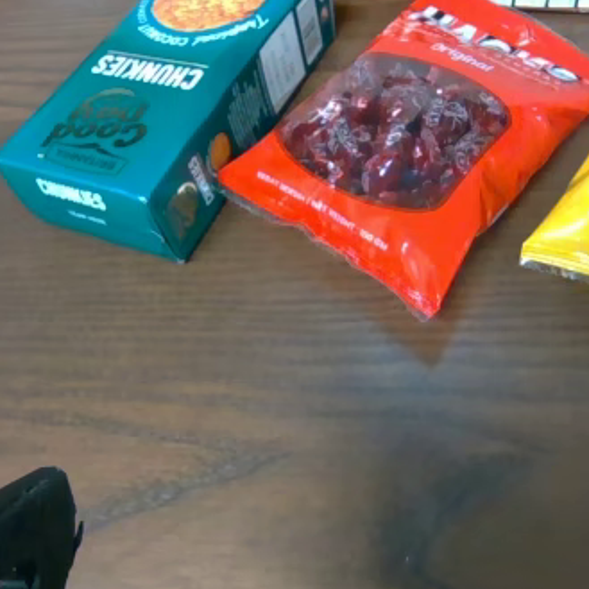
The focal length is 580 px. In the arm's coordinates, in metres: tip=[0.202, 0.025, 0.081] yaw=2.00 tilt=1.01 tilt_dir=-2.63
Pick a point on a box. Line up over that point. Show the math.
Box: at (178, 93)
Where the gripper would land: (384, 585)
Gap right in the image ≈ -0.075 m
Gap up in the image ≈ 0.174 m
Image right, in the arm's axes = (cos(yaw), sin(yaw)) = (cos(2.00), sin(2.00)) = (-0.416, 0.909)
Image up, in the arm's axes = (-sin(yaw), cos(yaw)) = (-0.909, -0.416)
Move = gap right · image right + gap up · image up = -0.075 · (-0.416, 0.909) + 0.174 · (-0.909, -0.416) = (-0.127, -0.141) m
Target = tip + move = (0.202, 0.025) + (-0.127, -0.141) = (0.075, -0.116) m
Distance to move = √((-0.127)² + (-0.141)²) = 0.190 m
Lined up before moving (within 0.02 m)? 0.190 ≥ 0.02, so no
